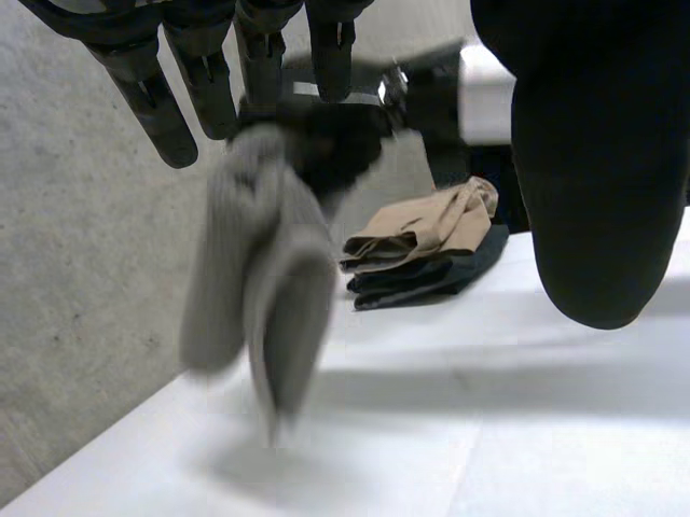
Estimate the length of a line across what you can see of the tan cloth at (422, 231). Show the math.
True size ≈ 26.1 cm
Opposite edges: (344, 258), (495, 206)
Size in the image = sqrt((495 - 344)^2 + (258 - 206)^2) = 160 px
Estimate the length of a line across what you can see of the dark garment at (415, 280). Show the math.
True size ≈ 24.9 cm
Opposite edges: (355, 303), (503, 249)
Size in the image = sqrt((503 - 355)^2 + (303 - 249)^2) = 158 px
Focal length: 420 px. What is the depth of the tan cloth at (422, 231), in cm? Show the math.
Distance = focal length * true size / size in the image = 420 * 26.1 / 160 = 68.5 cm
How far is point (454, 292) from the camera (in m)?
0.605
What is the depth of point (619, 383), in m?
0.339
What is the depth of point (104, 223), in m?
0.657
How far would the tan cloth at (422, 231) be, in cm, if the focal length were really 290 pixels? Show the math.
Distance = focal length * true size / size in the image = 290 * 26.1 / 160 = 47.3 cm
